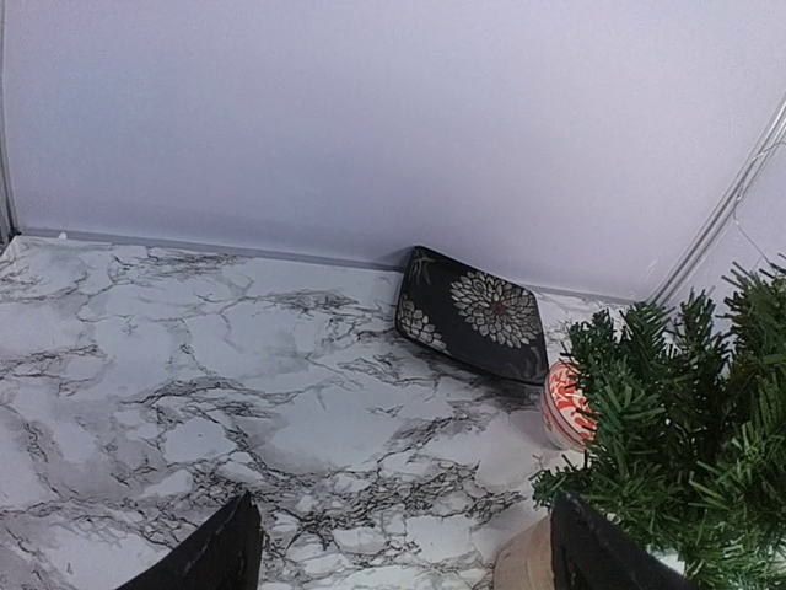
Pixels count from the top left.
Question: In the picture, is moving to the red patterned bowl @ x=566, y=427 from the centre a move away from or towards the right edge?
Answer: towards

Question: Scanning this image left to right, as in English, would you reach the red patterned bowl @ x=566, y=427 after or before the centre?
Answer: after

